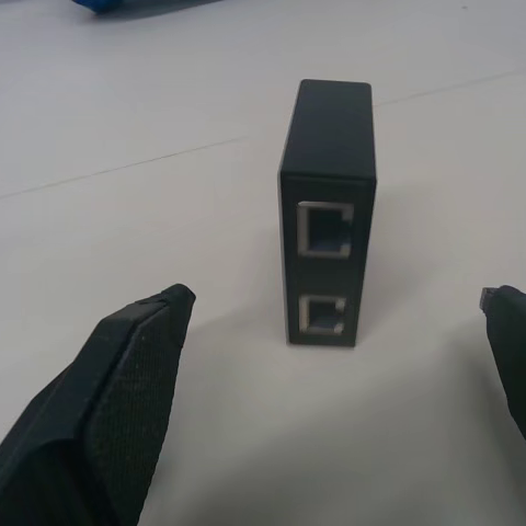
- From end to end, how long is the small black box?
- The object referred to as the small black box is roughly 7.1 centimetres long.
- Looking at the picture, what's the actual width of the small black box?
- The width across the small black box works out to 1.9 centimetres.
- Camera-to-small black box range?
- From where the picture was taken, the small black box is about 9.2 centimetres away.
